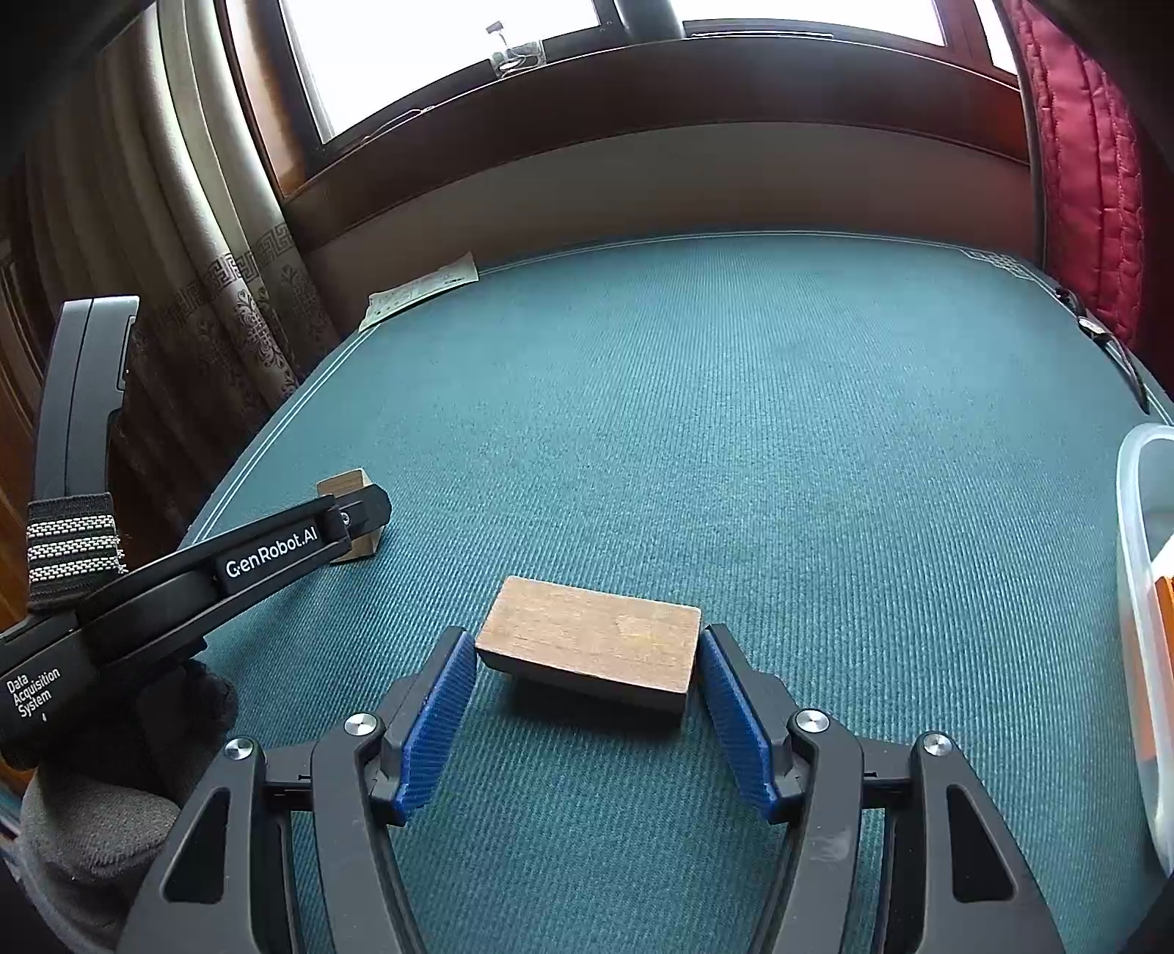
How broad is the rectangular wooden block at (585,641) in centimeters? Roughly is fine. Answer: 3
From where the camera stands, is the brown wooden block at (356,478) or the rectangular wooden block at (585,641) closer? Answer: rectangular wooden block
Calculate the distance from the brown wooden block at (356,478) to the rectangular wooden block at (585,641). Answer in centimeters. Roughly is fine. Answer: 13
